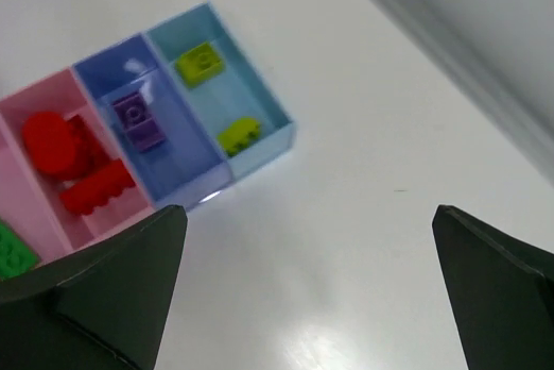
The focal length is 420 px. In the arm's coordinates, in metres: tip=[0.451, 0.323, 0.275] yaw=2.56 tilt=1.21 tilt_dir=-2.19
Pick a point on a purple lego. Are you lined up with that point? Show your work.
Purple lego: pixel (144, 134)
Spot straight below the gripper: (283, 274)
Error right in the picture ≈ -0.143 m
Error up in the picture ≈ 0.131 m
Picture right, in the arm's axes = (cos(yaw), sin(yaw)) = (cos(2.56), sin(2.56)) = (-0.836, 0.549)
Picture up, in the arm's axes = (-sin(yaw), cos(yaw)) = (-0.549, -0.836)
Move = error right * picture right + error up * picture up = -0.143 * (-0.836, 0.549) + 0.131 * (-0.549, -0.836) = (0.048, -0.188) m
Target = tip + move = (0.451, 0.323) + (0.048, -0.188) = (0.499, 0.135) m
Length of the move = sqrt(0.048^2 + (-0.188)^2) = 0.194 m
Lined up (within 0.02 m)? 0.194 >= 0.02, so no
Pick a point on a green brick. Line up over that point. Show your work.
Green brick: pixel (5, 253)
Spot straight below the gripper: (283, 274)
Error right in the picture ≈ -0.259 m
Error up in the picture ≈ 0.015 m
Picture right, in the arm's axes = (cos(yaw), sin(yaw)) = (cos(2.56), sin(2.56)) = (-0.836, 0.549)
Picture up, in the arm's axes = (-sin(yaw), cos(yaw)) = (-0.549, -0.836)
Move = error right * picture right + error up * picture up = -0.259 * (-0.836, 0.549) + 0.015 * (-0.549, -0.836) = (0.208, -0.155) m
Target = tip + move = (0.451, 0.323) + (0.208, -0.155) = (0.659, 0.168) m
Length of the move = sqrt(0.208^2 + (-0.155)^2) = 0.259 m
Lined up to begin with (within 0.02 m)? 0.259 >= 0.02, so no
